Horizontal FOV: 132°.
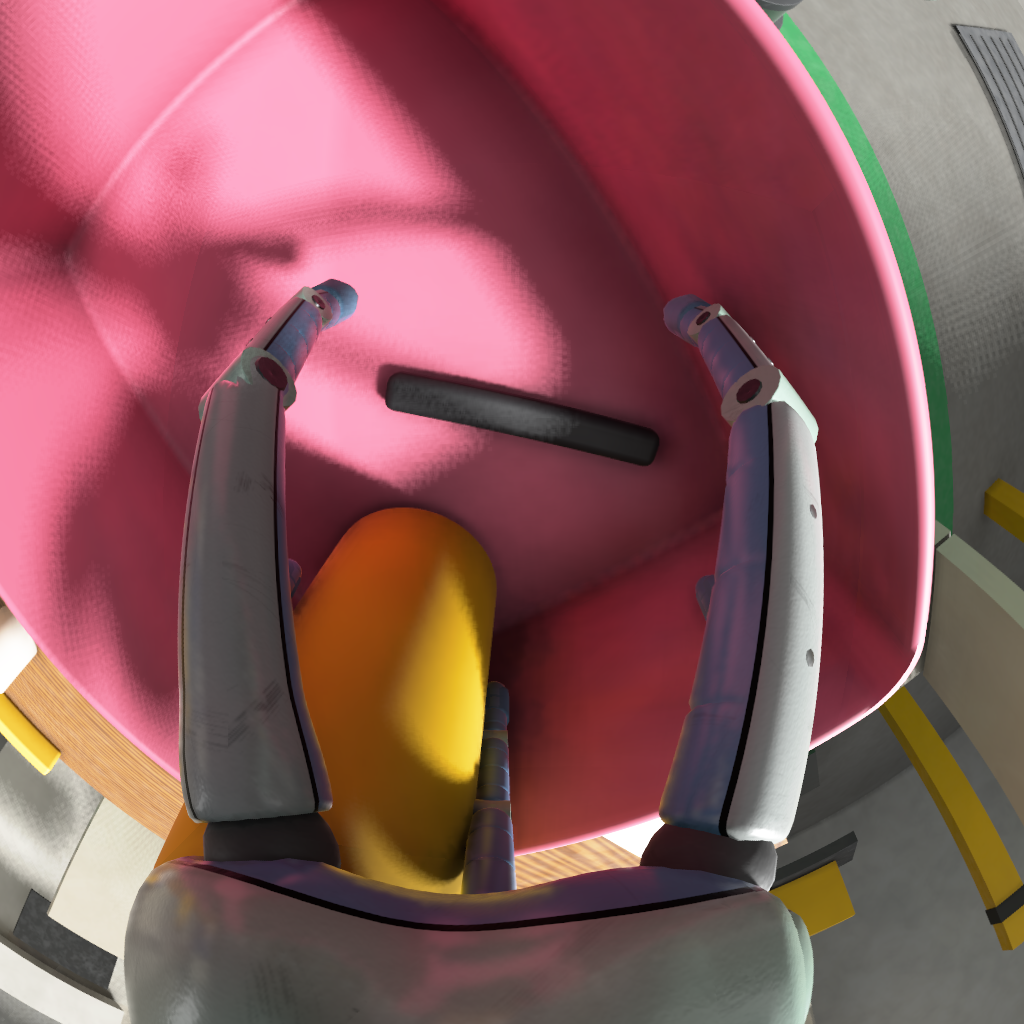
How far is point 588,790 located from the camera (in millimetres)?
155

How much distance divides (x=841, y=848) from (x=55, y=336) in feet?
7.234

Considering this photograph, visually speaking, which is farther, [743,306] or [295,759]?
[743,306]

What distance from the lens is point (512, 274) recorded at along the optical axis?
19.0 centimetres

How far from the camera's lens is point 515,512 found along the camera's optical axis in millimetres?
246

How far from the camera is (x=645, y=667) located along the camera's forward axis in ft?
0.634

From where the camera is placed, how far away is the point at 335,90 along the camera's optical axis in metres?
0.140

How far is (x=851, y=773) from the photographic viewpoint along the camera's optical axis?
196.5cm

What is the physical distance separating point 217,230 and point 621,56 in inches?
8.48

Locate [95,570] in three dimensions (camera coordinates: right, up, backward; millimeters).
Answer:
(-200, -28, -145)

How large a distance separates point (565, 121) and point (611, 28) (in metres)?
0.086

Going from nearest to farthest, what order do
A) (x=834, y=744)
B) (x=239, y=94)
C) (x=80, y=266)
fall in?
(x=239, y=94) → (x=80, y=266) → (x=834, y=744)

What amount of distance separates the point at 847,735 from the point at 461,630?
2.659m

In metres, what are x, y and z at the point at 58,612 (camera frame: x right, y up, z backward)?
(-0.198, -0.044, -0.118)

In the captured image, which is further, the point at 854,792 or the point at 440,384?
the point at 854,792

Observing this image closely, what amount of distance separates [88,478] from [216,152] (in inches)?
7.47

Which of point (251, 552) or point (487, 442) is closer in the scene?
point (251, 552)

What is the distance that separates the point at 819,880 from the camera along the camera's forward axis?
100.7cm

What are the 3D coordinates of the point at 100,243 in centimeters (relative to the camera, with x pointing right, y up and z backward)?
(-26.6, 17.4, -15.9)

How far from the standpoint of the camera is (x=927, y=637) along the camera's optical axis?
2.322 ft

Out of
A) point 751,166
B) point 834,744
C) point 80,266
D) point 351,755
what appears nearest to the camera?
point 751,166

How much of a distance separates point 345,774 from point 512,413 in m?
0.165

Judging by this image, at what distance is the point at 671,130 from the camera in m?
0.085
